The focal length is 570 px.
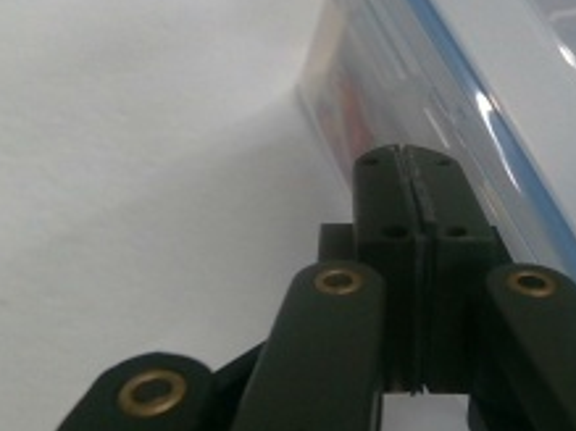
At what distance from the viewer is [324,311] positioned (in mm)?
73

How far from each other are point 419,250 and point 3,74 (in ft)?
0.390

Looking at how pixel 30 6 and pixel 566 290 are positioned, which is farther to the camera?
pixel 30 6

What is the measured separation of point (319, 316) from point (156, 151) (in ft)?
0.300

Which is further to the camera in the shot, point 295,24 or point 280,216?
point 295,24

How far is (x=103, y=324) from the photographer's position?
0.428ft

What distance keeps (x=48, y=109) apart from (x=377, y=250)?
10.2cm

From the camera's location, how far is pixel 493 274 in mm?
77

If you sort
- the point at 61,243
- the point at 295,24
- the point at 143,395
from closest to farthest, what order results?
1. the point at 143,395
2. the point at 61,243
3. the point at 295,24

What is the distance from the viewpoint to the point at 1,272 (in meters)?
0.131

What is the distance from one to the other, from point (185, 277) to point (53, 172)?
1.57 inches

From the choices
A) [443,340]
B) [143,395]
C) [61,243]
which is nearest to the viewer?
[143,395]

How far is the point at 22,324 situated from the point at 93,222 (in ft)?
0.088

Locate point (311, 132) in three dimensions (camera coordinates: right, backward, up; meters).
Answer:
(0.007, -0.164, 0.024)

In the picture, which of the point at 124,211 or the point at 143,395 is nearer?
the point at 143,395

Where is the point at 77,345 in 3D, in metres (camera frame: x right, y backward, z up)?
(-0.044, -0.128, -0.028)

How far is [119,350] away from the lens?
12.9 cm

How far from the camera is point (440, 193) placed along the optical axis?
3.81 inches

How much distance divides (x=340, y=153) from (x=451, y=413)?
0.076m

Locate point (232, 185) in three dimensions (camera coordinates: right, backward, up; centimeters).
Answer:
(-1.4, -15.1, 0.8)

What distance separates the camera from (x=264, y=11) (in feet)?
0.588

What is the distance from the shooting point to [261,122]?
162mm

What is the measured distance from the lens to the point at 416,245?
8.5 centimetres
